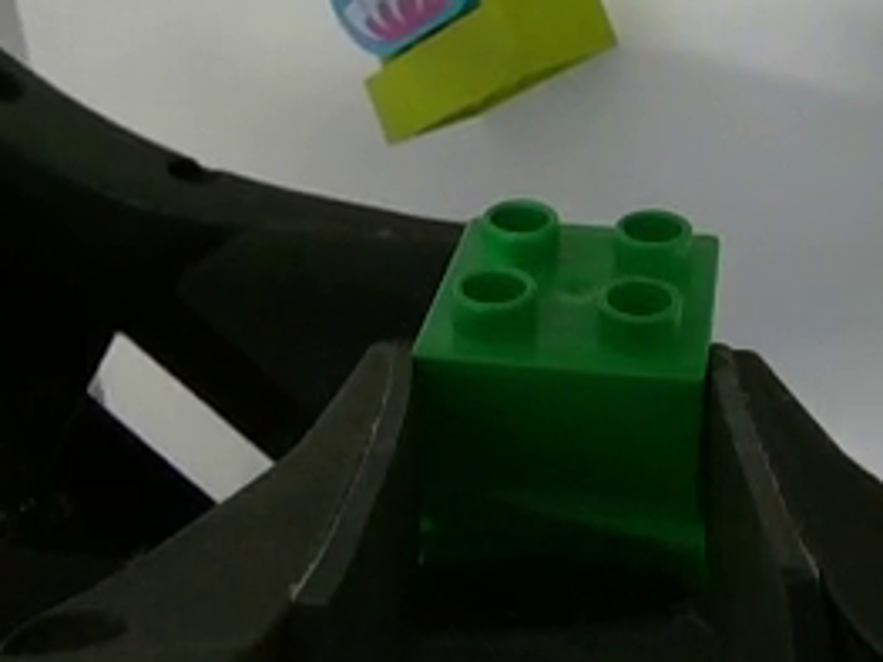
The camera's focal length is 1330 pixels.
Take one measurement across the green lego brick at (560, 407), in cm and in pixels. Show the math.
True size ≈ 3.8 cm
Edge pixels: (553, 556), (570, 227)
Size in pixels = √((570 − 553)² + (556 − 227)²) = 329 px
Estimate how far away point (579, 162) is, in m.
0.347
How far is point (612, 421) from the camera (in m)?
0.136
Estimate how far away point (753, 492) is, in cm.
9.8
